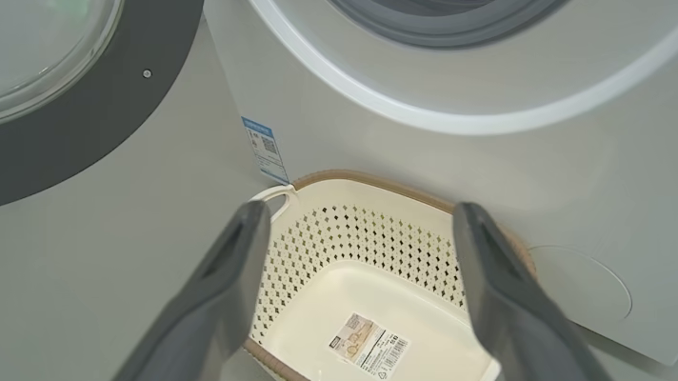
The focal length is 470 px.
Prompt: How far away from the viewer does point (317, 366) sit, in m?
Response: roughly 0.516 m

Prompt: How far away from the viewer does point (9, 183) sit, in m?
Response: roughly 0.414 m

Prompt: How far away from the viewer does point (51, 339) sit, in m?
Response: roughly 0.569 m

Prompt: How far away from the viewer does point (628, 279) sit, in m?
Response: roughly 0.405 m

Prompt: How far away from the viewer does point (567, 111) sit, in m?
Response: roughly 0.343 m

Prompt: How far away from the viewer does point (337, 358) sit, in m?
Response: roughly 0.519 m

